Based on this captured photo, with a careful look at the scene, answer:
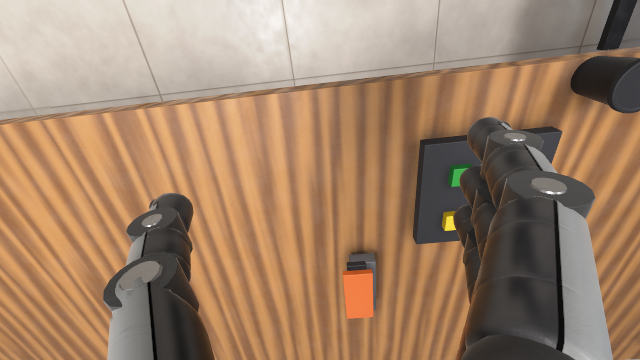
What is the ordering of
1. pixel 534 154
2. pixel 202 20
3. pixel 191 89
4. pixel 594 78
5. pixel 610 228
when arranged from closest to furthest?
1. pixel 534 154
2. pixel 594 78
3. pixel 610 228
4. pixel 202 20
5. pixel 191 89

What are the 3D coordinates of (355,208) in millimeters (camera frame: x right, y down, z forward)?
(79, 64, 611)

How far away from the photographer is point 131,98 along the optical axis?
122.5cm

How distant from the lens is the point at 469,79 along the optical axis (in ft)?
1.561

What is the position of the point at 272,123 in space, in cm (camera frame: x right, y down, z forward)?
(-8.9, -10.6, 51.3)

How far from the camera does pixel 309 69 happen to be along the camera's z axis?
116.8cm

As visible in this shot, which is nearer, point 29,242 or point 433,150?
point 433,150

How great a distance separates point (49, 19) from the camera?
1073 millimetres

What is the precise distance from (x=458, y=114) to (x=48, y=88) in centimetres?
163.2

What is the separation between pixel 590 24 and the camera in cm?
109.0

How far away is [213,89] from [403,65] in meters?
0.831

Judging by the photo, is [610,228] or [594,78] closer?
[594,78]

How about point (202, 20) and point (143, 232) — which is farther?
point (202, 20)

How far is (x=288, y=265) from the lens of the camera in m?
0.699

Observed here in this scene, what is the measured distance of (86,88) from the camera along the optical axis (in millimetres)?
1203

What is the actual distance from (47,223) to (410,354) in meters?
1.078

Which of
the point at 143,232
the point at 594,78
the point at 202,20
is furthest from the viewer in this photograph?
the point at 202,20

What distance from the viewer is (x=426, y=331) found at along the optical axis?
843mm

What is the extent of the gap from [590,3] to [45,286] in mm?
2050

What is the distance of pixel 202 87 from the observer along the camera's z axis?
120.3 centimetres

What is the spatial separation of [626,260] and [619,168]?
309mm

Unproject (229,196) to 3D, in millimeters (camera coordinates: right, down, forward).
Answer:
(-196, 36, 594)

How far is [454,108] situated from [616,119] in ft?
1.017
